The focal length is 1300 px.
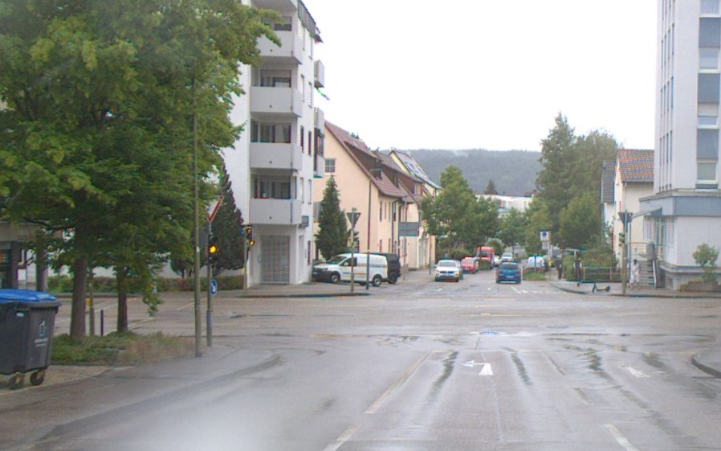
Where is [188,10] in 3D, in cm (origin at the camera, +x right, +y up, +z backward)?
(-306, 367, -2419)

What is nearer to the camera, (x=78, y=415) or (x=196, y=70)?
(x=78, y=415)

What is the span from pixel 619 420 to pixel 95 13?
12877 millimetres

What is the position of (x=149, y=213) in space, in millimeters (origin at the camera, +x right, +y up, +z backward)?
(-4070, 211, -26166)

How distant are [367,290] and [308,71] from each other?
1532cm

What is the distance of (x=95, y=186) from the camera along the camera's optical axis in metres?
22.7

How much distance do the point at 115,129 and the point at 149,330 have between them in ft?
15.2

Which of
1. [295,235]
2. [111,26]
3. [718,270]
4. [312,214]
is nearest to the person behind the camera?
[111,26]

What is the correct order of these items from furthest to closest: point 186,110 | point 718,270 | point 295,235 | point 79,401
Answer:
point 295,235 → point 718,270 → point 186,110 → point 79,401

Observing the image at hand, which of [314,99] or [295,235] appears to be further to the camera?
[314,99]

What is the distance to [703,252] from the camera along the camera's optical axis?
62.7 metres

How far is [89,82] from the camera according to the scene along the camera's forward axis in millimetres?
22988

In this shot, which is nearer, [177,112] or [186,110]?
[177,112]

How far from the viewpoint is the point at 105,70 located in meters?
23.4

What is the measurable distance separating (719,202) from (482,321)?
80.0 ft

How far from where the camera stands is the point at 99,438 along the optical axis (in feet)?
45.2

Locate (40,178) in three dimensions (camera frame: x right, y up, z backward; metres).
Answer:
(-5.28, 0.74, -22.57)

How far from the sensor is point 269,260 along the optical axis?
236ft

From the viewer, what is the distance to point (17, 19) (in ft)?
83.1

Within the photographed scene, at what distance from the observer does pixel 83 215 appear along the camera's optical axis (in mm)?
26407

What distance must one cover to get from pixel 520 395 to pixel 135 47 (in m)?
8.71

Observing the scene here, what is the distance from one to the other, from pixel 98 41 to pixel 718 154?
49.6m

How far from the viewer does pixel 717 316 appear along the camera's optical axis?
158 ft
